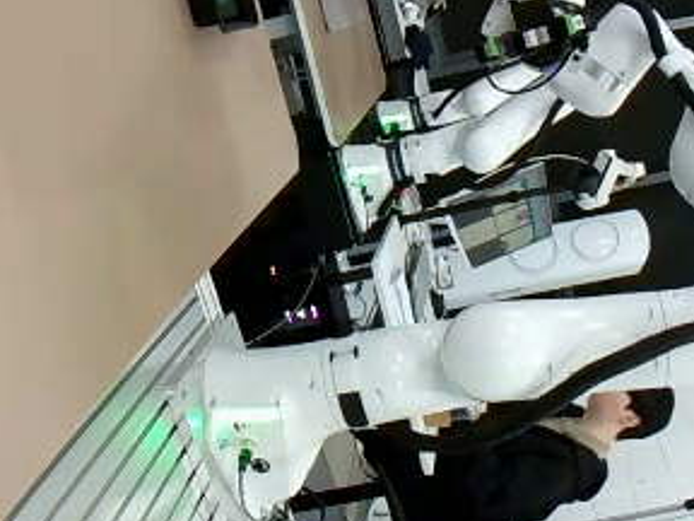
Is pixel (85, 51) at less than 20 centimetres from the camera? Nope
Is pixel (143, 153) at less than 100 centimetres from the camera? Yep
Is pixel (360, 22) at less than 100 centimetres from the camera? Nope
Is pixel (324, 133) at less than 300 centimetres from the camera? Yep
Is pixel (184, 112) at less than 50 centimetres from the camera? Nope
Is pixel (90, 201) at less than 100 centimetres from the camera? Yep
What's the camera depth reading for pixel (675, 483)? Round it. Around 390 centimetres
